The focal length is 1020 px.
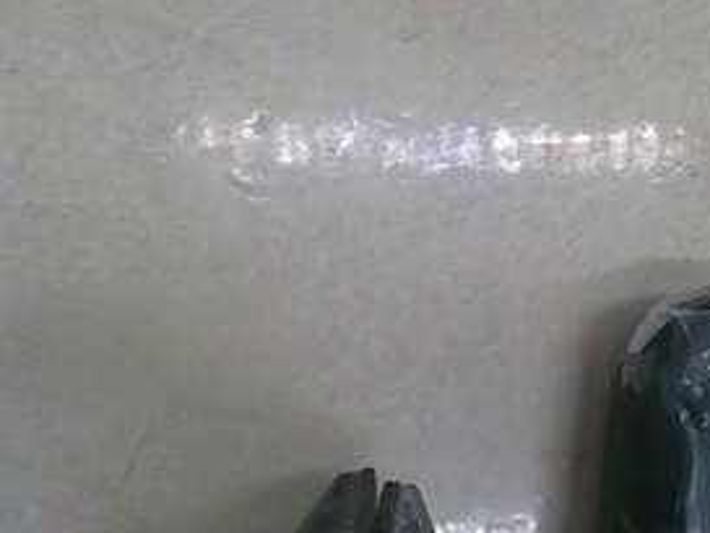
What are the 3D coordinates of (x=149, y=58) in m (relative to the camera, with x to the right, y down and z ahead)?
(-0.030, -0.030, 0.154)

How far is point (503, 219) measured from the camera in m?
0.163

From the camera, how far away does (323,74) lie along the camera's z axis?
158 mm

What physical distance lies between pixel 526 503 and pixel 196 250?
0.066 meters

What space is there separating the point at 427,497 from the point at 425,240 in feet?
0.134

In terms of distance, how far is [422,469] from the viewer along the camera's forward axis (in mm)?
160

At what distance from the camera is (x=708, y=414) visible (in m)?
0.144

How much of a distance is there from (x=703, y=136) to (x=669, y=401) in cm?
5.0

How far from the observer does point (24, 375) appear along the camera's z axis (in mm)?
149

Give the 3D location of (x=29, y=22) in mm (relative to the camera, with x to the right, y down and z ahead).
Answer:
(-46, -35, 151)

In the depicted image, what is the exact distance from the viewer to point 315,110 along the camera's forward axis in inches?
6.21

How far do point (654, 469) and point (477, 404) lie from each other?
3.0 cm

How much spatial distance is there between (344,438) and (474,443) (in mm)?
21

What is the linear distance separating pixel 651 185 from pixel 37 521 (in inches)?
4.33

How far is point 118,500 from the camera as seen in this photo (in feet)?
0.496

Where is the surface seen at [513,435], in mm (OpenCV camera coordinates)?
(26, 28, 163)

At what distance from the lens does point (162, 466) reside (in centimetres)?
15.2

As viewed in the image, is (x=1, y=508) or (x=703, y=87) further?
(x=703, y=87)

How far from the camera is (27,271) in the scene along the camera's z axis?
150mm
